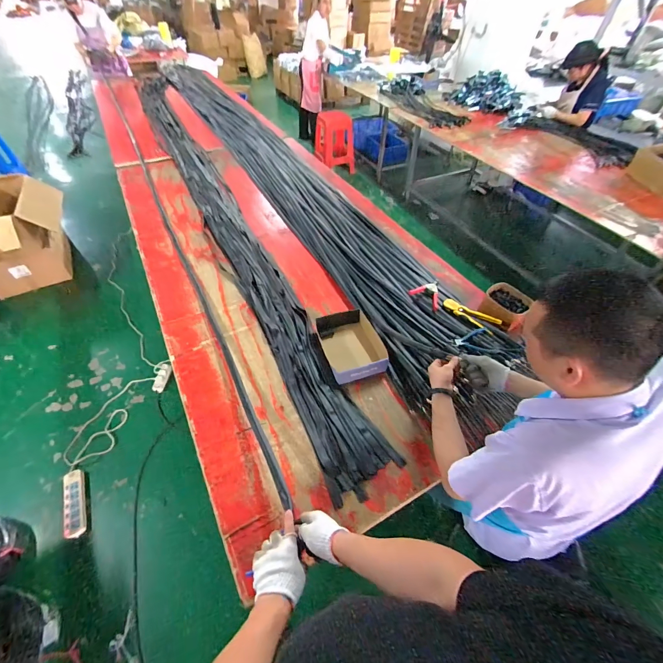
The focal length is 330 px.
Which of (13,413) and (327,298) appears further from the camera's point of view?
(13,413)

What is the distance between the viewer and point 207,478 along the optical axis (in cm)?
87.2

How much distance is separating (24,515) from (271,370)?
1402mm

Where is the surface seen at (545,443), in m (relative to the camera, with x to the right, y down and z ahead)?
(0.338, 0.178, 0.519)

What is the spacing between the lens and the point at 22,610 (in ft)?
4.03

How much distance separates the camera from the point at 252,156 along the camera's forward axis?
2.11 m

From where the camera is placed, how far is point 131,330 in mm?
2142

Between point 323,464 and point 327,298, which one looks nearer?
point 323,464

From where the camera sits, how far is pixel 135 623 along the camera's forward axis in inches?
48.06

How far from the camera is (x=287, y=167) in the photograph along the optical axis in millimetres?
1984

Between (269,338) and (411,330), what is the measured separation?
1.636 feet

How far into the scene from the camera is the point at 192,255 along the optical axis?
1.51 m

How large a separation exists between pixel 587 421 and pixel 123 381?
2.11m

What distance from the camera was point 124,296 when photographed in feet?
7.83

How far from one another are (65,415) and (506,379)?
212.8 centimetres

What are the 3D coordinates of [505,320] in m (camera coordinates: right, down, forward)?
(0.597, -0.038, 1.123)

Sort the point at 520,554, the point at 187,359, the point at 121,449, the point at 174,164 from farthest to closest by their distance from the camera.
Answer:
1. the point at 174,164
2. the point at 121,449
3. the point at 187,359
4. the point at 520,554

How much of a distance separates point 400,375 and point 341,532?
1.732 ft

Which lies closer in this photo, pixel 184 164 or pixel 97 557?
pixel 97 557

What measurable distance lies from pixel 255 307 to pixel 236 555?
0.79 m

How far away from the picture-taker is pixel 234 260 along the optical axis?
1.48 metres

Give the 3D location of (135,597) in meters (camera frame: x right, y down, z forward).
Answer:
(-0.759, 1.031, 1.271)

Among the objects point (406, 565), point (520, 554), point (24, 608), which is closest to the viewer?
point (406, 565)
